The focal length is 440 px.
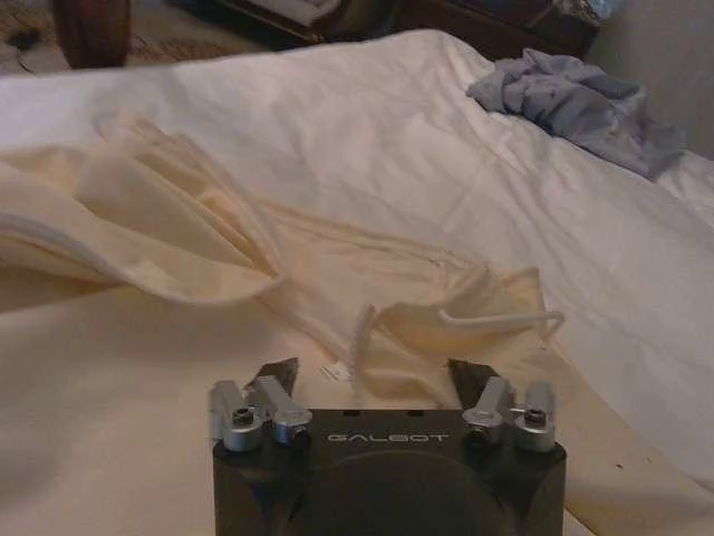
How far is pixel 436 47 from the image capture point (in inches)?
47.96

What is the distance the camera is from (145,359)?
8.73 inches

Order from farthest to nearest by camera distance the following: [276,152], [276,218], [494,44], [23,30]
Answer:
[494,44]
[23,30]
[276,152]
[276,218]

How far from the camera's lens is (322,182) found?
1.402 ft

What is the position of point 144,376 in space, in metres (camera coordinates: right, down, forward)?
(-0.103, 0.053, 0.215)

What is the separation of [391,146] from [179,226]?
0.334 metres

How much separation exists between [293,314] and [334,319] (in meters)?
0.025

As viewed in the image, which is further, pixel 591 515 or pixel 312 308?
pixel 312 308

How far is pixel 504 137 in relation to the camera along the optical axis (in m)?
0.688

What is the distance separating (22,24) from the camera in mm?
2174

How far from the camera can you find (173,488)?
0.605ft

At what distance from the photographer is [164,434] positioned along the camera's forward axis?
199mm

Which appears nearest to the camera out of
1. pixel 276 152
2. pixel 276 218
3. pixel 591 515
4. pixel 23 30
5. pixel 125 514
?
pixel 125 514

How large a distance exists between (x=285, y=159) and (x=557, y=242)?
0.310 metres

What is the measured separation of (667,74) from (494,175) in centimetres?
307.9

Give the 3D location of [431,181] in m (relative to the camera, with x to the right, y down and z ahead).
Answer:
(0.089, -0.100, 0.492)

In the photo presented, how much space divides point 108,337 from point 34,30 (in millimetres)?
2708

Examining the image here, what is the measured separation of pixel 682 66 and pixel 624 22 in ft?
1.480

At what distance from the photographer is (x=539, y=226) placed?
0.496 metres

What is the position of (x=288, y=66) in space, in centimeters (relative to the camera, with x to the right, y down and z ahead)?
(-9.8, -31.3, 66.6)

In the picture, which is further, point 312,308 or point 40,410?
point 312,308

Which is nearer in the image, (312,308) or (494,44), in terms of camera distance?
(312,308)

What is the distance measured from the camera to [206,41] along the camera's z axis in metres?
2.854
